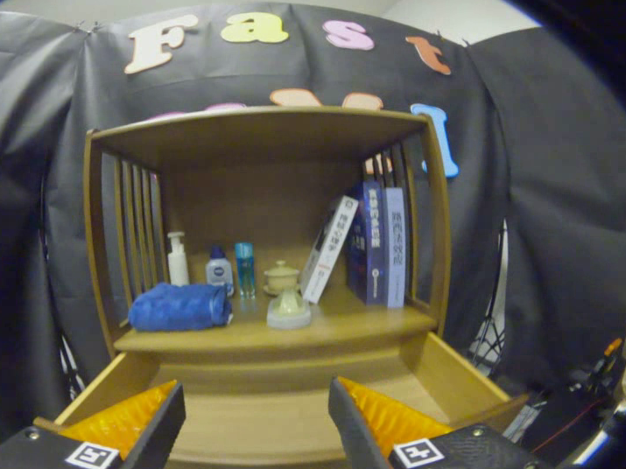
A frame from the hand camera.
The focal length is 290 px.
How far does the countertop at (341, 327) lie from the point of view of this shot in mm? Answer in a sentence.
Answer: Seen from the camera, the countertop at (341, 327) lies at a depth of 434 millimetres.
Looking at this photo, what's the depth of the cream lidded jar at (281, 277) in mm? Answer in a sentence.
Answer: Looking through the camera, the cream lidded jar at (281, 277) is about 616 millimetres away.
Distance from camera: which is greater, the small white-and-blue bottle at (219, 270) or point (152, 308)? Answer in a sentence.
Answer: Ranking the small white-and-blue bottle at (219, 270) and point (152, 308) by depth, the farther comes out as the small white-and-blue bottle at (219, 270).
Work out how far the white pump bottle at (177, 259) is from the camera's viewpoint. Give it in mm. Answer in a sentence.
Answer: The z-distance from the camera to the white pump bottle at (177, 259) is 591 millimetres.
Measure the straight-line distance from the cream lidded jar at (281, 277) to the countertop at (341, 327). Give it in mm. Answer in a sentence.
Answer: The Euclidean distance from the cream lidded jar at (281, 277) to the countertop at (341, 327) measures 225 millimetres.
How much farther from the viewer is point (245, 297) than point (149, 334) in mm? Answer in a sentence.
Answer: How much farther point (245, 297) is than point (149, 334) from the camera: 245 millimetres.
